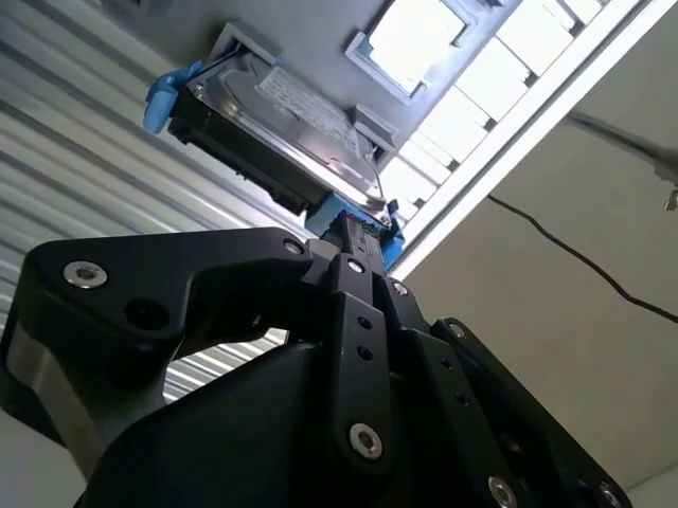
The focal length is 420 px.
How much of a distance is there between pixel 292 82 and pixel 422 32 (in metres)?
0.087

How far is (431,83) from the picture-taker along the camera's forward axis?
287 millimetres

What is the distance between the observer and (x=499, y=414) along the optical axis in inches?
3.68

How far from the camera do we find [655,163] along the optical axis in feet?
1.528

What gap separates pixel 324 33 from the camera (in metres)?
0.271

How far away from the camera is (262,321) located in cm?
10.4

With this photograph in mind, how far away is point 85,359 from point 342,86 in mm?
264

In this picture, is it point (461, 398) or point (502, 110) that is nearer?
point (461, 398)

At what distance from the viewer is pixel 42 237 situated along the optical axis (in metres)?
0.358

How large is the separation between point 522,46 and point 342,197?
0.670ft

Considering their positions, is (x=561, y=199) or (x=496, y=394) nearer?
(x=496, y=394)

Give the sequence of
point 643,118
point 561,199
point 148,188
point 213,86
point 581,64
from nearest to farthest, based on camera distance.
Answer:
point 213,86
point 581,64
point 148,188
point 643,118
point 561,199

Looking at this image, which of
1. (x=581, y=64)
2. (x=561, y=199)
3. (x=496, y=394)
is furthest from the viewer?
(x=561, y=199)

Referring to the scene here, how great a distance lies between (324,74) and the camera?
0.933 feet

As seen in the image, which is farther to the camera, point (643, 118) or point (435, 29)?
point (643, 118)

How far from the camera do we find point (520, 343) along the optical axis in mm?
894

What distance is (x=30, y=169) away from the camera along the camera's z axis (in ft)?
1.066

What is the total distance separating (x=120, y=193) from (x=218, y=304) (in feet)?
0.964

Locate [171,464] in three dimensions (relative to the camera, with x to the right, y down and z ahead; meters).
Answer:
(-0.022, 0.027, 0.053)

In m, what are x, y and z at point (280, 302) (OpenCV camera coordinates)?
(-0.015, 0.011, 0.104)

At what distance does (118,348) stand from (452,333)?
7.8 cm

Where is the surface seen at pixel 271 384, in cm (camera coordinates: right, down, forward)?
(-1.2, 2.2, 7.3)

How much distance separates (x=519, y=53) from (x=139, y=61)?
10.33 inches
